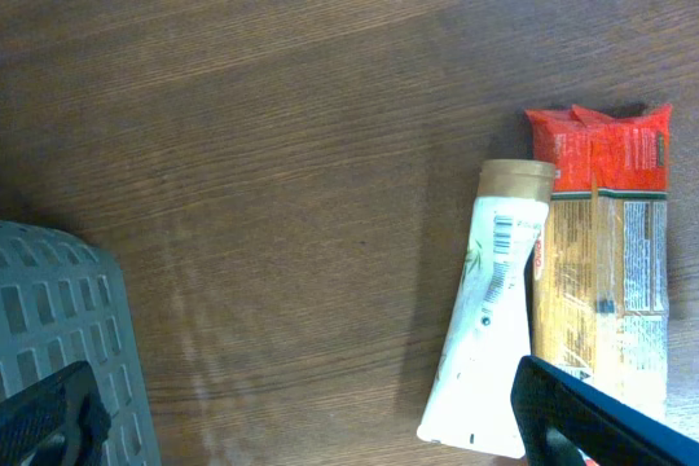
gap fingertips the tube:
0.265 meters
the gold cap left-right relation to gripper:
right
remaining stroke from the jaw tips to the gold cap:
0.201 meters
the grey slotted basket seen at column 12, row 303 lateral offset from jaws:
left: 0.155 meters
the grey slotted basket distance along gripper axis:
0.109 meters
